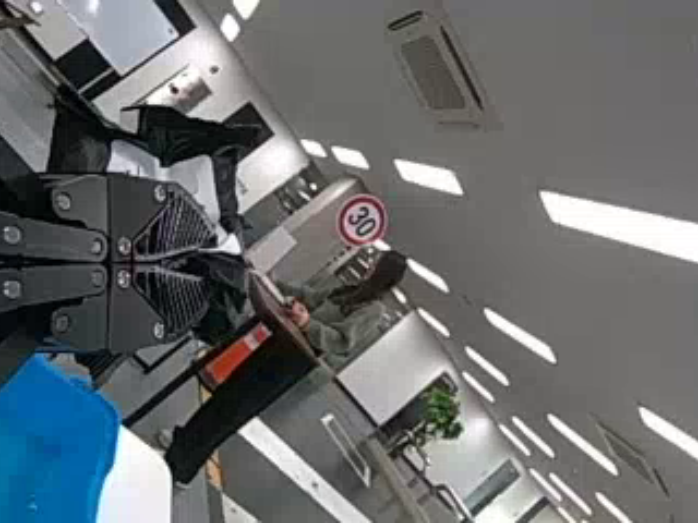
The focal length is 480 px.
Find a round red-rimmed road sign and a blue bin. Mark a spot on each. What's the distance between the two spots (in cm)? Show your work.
Round red-rimmed road sign: pixel (363, 212), depth ≈ 417.1 cm
Blue bin: pixel (38, 445), depth ≈ 57.5 cm
Gap in the image plane ≈ 75.3 cm
Depth gap = 417.1 − 57.5 = 359.6 cm
Total distance = √(gap in the image plane² + depth gap²) = √(75.3² + 359.6²) = 367.4 cm
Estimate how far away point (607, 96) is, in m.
2.224
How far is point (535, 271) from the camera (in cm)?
403.0
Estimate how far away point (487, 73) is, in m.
2.849
